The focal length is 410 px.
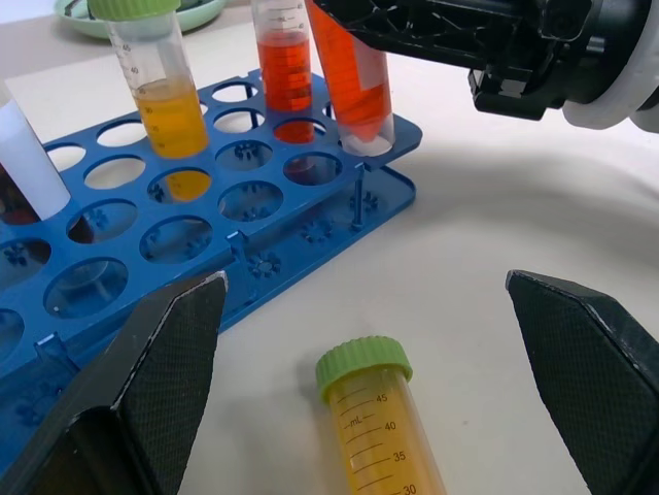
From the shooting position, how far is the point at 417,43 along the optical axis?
0.468 ft

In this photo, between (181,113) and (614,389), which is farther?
(181,113)

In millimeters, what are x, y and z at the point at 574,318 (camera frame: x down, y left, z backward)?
(13, -45, -75)

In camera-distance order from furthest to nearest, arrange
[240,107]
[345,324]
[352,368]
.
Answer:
[240,107] → [345,324] → [352,368]

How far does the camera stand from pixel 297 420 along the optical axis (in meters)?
0.154

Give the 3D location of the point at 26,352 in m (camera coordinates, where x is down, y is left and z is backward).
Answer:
(0.032, 0.093, -0.124)

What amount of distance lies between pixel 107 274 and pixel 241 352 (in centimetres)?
7.7

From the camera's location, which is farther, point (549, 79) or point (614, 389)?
point (549, 79)

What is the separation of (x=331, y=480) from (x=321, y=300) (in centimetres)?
7.7

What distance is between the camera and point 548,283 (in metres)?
0.087

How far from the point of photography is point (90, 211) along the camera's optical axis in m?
0.189

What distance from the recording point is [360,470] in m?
0.126

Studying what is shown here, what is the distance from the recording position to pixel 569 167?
0.836ft

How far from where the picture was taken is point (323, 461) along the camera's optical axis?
14.4cm

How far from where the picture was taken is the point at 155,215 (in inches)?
6.78

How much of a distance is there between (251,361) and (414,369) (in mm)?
67

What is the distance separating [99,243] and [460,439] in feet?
0.513

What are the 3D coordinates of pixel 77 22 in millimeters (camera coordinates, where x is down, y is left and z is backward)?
(-236, 261, -419)

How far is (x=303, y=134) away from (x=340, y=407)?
0.484ft

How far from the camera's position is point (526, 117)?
16.2 cm

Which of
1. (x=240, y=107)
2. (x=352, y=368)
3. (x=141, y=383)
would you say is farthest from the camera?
(x=240, y=107)

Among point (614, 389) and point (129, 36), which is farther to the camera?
point (129, 36)

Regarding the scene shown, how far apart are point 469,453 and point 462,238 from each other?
0.109 m
